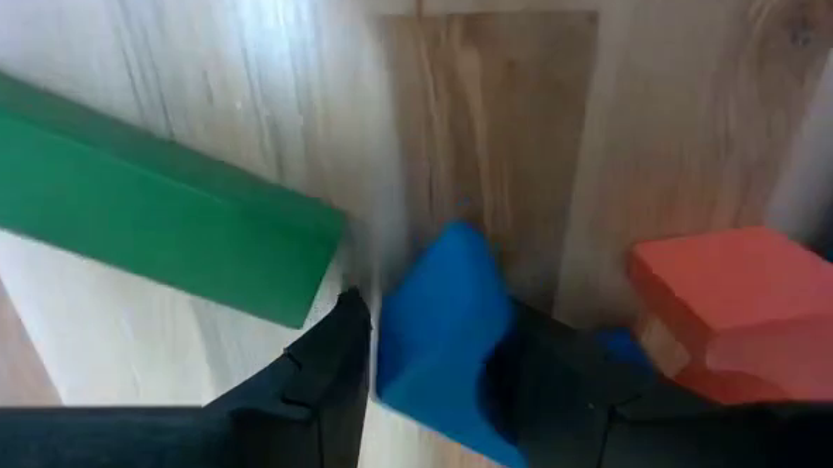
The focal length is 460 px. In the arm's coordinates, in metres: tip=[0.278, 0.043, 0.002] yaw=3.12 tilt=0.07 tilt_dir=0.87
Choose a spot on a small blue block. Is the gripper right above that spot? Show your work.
Small blue block: at (434, 339)
Going straight down, the gripper lands at: (428, 318)
Offset right in the image ≈ 0.001 m
Offset up in the image ≈ 0.008 m (measured parallel to the ground, though from here the point appears below the landing spot)
Image right, in the arm's axes = (cos(yaw), sin(yaw)) = (cos(3.12), sin(3.12)) = (-1.000, 0.022)
Image up, in the arm's axes = (-sin(yaw), cos(yaw)) = (-0.022, -1.000)
Move = offset right × image right + offset up × image up = 0.001 × (-1.000, 0.022) + 0.008 × (-0.022, -1.000) = (-0.001, -0.008) m
Target = tip + move = (0.278, 0.043) + (-0.001, -0.008) = (0.277, 0.035) m
Distance to move = √((-0.001)² + (-0.008)²) = 0.008 m
Lined up (within 0.02 m)? 0.008 < 0.02, so yes
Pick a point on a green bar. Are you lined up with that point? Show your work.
Green bar: at (128, 192)
Going straight down, the gripper lands at: (428, 318)
Offset right in the image ≈ -0.057 m
Offset up in the image ≈ 0.036 m
Image right, in the arm's axes = (cos(yaw), sin(yaw)) = (cos(3.12), sin(3.12)) = (-1.000, 0.022)
Image up, in the arm's axes = (-sin(yaw), cos(yaw)) = (-0.022, -1.000)
Move = offset right × image right + offset up × image up = -0.057 × (-1.000, 0.022) + 0.036 × (-0.022, -1.000) = (0.056, -0.037) m
Target = tip + move = (0.278, 0.043) + (0.056, -0.037) = (0.334, 0.006) m
Distance to move = √(0.056² + (-0.037)²) = 0.067 m
Lined up (within 0.02 m)? 0.067 ≥ 0.02, so no
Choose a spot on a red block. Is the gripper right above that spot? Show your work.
Red block: at (735, 298)
Going straight down, the gripper lands at: (428, 318)
Offset right in the image ≈ 0.056 m
Offset up in the image ≈ 0.017 m
Image right, in the arm's axes = (cos(yaw), sin(yaw)) = (cos(3.12), sin(3.12)) = (-1.000, 0.022)
Image up, in the arm's axes = (-sin(yaw), cos(yaw)) = (-0.022, -1.000)
Move = offset right × image right + offset up × image up = 0.056 × (-1.000, 0.022) + 0.017 × (-0.022, -1.000) = (-0.056, -0.016) m
Target = tip + move = (0.278, 0.043) + (-0.056, -0.016) = (0.222, 0.027) m
Distance to move = √((-0.056)² + (-0.016)²) = 0.058 m
Lined up (within 0.02 m)? 0.058 ≥ 0.02, so no
